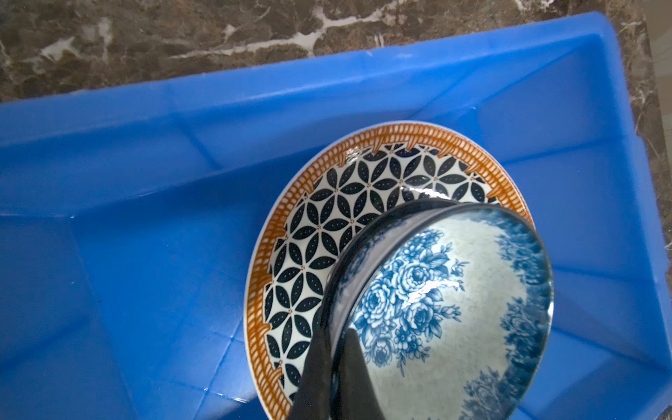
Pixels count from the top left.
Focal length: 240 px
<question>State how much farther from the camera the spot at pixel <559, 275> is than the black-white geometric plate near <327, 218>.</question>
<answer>4.9 cm</answer>
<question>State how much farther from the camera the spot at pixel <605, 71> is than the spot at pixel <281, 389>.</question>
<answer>2.2 cm</answer>
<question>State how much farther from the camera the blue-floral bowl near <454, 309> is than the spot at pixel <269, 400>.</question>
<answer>2.3 cm</answer>
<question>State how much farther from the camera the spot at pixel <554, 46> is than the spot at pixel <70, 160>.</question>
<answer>5.7 cm</answer>
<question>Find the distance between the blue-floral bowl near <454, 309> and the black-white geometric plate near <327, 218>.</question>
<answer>9.3 cm</answer>
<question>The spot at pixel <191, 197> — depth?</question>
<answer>16.1 cm</answer>
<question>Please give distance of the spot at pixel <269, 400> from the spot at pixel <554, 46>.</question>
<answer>24.8 cm</answer>
